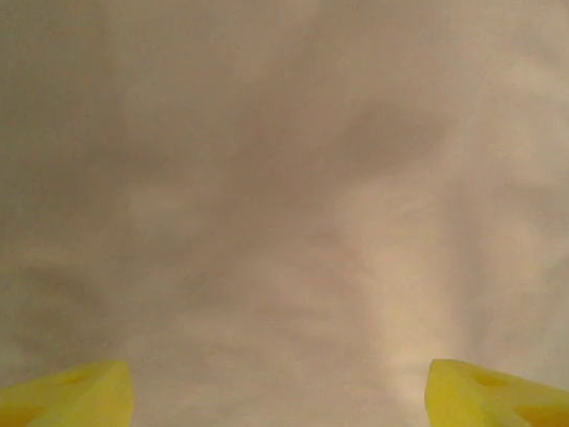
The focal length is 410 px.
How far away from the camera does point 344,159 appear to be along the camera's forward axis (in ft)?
0.42

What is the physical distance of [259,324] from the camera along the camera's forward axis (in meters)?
0.12

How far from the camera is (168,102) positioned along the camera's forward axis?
0.321 feet

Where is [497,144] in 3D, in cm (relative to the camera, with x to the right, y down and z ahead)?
(8.4, -2.7, 16.6)

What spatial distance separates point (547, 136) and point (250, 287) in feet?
0.50

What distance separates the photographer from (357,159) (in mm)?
130

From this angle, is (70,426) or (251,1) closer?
(70,426)

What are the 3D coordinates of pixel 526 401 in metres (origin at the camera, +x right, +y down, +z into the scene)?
(0.042, 0.032, 0.070)

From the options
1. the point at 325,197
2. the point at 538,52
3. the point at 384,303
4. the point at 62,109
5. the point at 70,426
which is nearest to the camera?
the point at 70,426

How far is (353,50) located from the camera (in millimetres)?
123

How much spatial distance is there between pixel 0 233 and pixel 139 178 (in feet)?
0.10

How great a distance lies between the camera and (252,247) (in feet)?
0.38

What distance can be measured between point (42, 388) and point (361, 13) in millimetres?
123

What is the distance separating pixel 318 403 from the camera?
13.8 cm

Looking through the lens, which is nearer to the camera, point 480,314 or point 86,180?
point 86,180

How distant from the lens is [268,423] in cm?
12.8

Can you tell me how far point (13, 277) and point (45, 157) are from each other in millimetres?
27

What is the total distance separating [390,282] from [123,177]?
3.82 inches

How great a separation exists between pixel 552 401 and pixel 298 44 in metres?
0.10

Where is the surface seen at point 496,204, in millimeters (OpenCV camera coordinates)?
(87, -4, 172)

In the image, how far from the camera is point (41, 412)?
0.07 meters

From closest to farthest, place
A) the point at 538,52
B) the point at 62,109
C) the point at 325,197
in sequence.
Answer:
the point at 62,109, the point at 325,197, the point at 538,52
